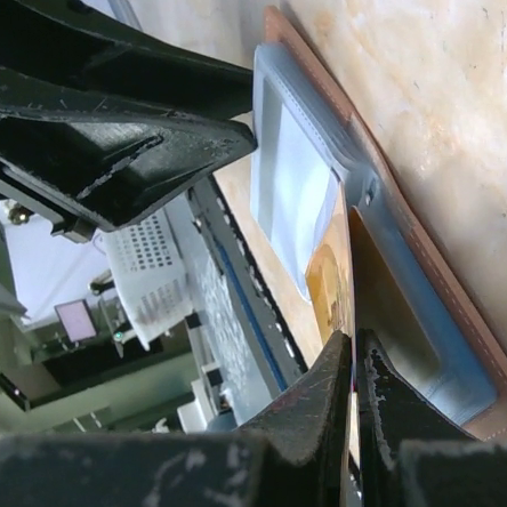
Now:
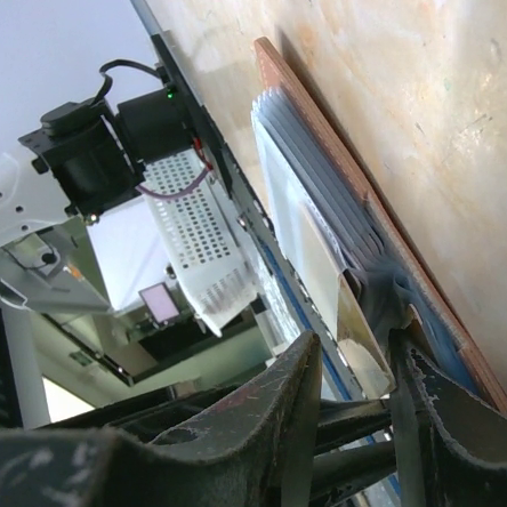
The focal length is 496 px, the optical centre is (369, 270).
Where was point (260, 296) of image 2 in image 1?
[197, 311]
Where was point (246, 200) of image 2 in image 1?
[207, 199]
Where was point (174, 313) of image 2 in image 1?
[90, 333]
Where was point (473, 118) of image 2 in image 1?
[461, 68]
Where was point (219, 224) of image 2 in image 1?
[165, 233]
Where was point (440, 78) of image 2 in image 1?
[439, 41]
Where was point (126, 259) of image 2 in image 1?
[44, 273]
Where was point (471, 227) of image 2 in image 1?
[447, 160]
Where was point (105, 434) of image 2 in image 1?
on the gripper
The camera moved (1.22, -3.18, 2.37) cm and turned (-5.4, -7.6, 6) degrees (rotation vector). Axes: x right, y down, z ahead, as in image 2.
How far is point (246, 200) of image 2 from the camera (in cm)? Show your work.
Match in image 1: (207, 199)
Lens distortion: small
With the camera's turn undone = (207, 199) rotated by (5.4, 7.6, -6) degrees = (266, 168)
Disparity in y = 168 - 200 = -32 px
Pixels from centre = 168 - 270 = -102 px
Depth = (focal length * move down - pixels from centre * move ahead) / disparity = (496 * (-3.18) - (-102) * 2.37) / (-32) = (-1577.28 - (-241.74)) / (-32) = -1335.54 / (-32) = 41.7 cm
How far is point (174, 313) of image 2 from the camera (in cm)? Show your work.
Match in image 1: (90, 333)
Lens distortion: small
With the camera's turn undone = (90, 333) rotated by (5.4, 7.6, -6) degrees = (178, 307)
Disparity in y = 307 - 313 = -6 px, too small to triangulate
Depth ~ 369.8 cm
